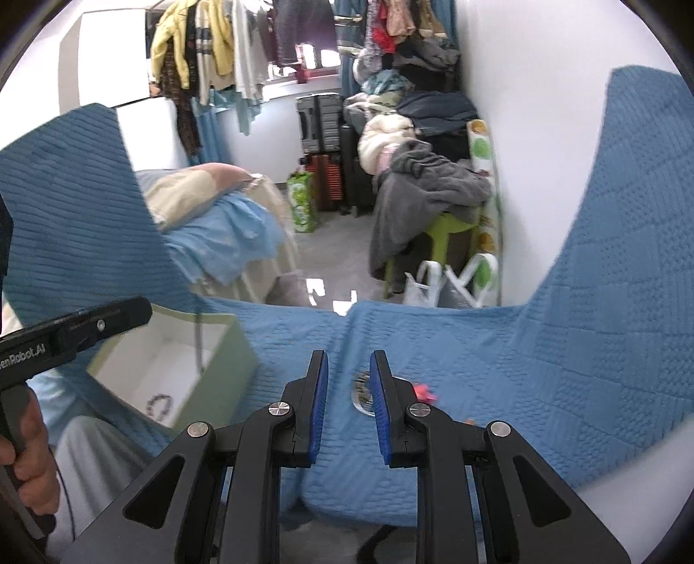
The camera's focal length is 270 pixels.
I need to know if point (336, 512) is closer than 6 inches to the camera. Write 1 for yes and 0 for no.
0
I need to know if point (312, 162) is closer than 100 inches to the camera. Write 1 for yes and 0 for no.
1
I need to know if point (193, 128) is closer than 30 inches to the camera. Write 1 for yes and 0 for no.
0
I need to know if point (409, 503) is closer than 6 inches to the camera. Write 1 for yes and 0 for no.
0
I need to know if point (348, 503) is closer than 7 inches to the camera. Write 1 for yes and 0 for no.
0
I need to know if point (443, 99) is closer than 90 inches to the camera. Write 1 for yes and 0 for no.
1
